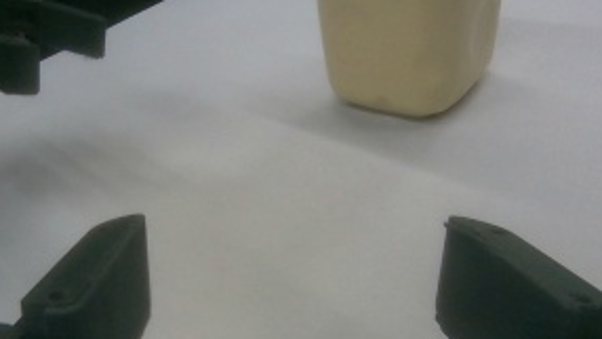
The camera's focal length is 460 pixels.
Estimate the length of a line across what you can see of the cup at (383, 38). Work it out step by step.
True size ≈ 10.0 cm
Endpoints: (323, 38), (495, 38)
Size in the image = 495 - 323 = 172 px
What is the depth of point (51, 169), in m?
0.322
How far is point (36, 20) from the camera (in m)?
0.263
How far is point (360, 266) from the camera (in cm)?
20.1
